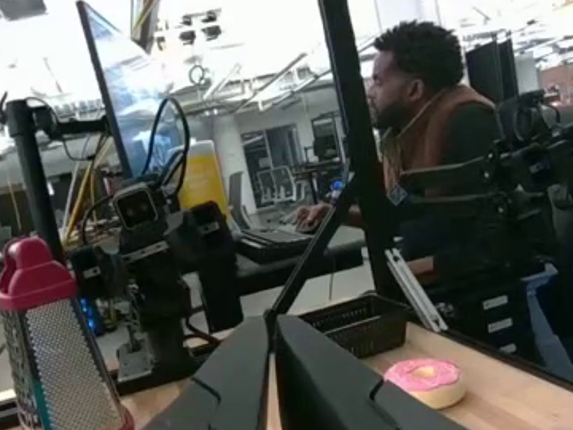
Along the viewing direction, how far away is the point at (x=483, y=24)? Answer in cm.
approx. 455 centimeters
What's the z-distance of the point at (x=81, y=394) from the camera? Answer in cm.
approx. 54 centimeters
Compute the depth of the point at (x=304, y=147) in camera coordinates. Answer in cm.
approx. 495 centimeters
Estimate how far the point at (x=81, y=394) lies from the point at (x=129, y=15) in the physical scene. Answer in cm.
approx. 410 centimeters
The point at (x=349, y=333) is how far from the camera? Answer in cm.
approx. 69 centimeters
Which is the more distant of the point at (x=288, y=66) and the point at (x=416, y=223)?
the point at (x=288, y=66)
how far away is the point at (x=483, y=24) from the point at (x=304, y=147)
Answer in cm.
approx. 177 centimeters
